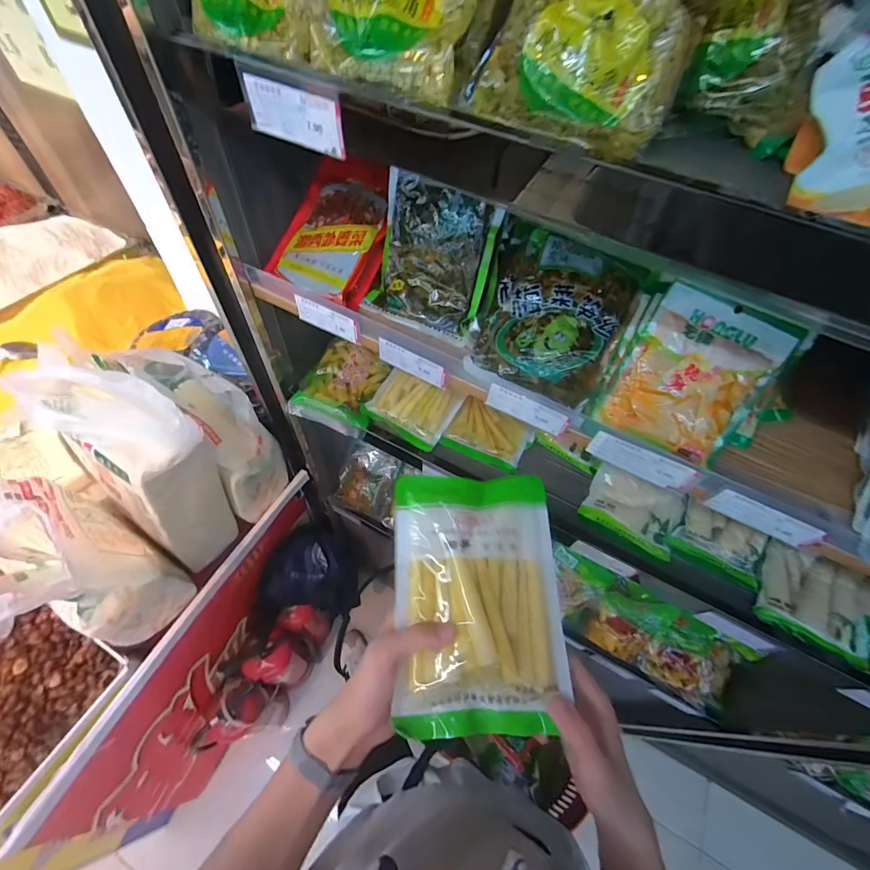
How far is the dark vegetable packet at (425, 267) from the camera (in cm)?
49.3
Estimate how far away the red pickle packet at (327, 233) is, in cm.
54.3
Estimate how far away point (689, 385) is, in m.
0.392
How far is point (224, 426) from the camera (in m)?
0.738
